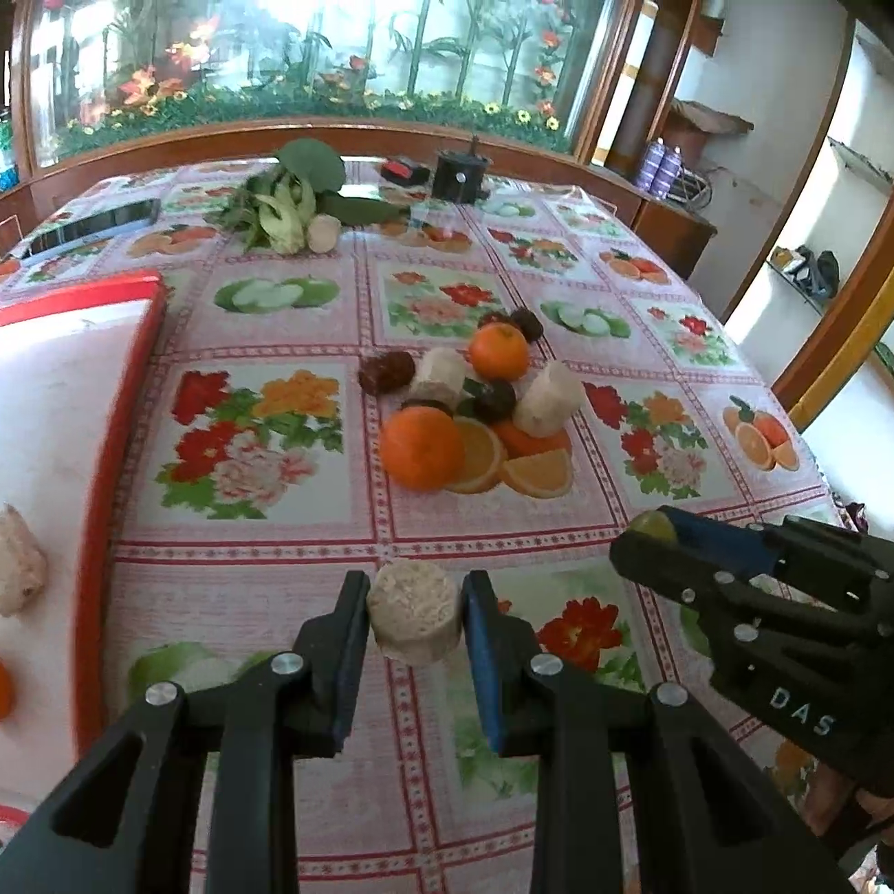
open gripper how much for the whole orange at x=422, y=451, in centimetres?
Answer:
3cm
Of the whole orange at x=422, y=451 and the dark fruit at x=518, y=315, which lies nearer to the camera?
Answer:
The whole orange
